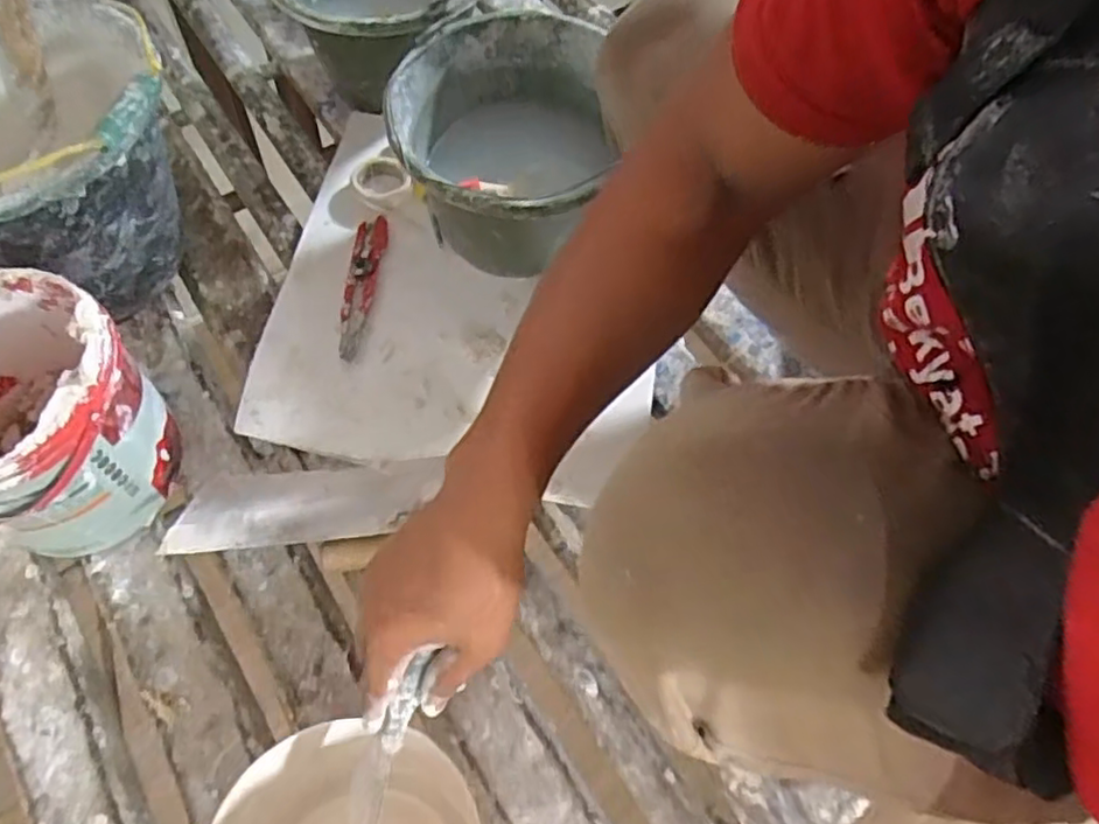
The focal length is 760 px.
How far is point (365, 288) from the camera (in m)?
0.784
